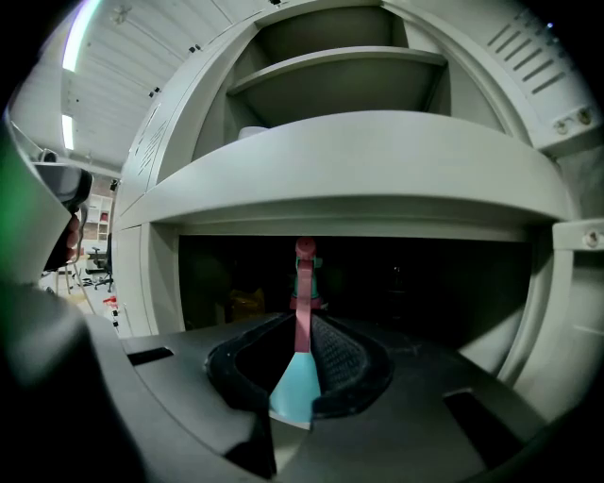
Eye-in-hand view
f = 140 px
farther-by point <313, 108> vs the locker at <359, 156> (centimetres): 16.5
more remote of point <251, 230> and point <409, 207>: point <251, 230>
distant one of point <192, 253>, point <215, 227>: point <192, 253>
point <188, 288> depth (from camera) (centimetres): 10.8
range to point <281, 144> (centimetres): 4.2
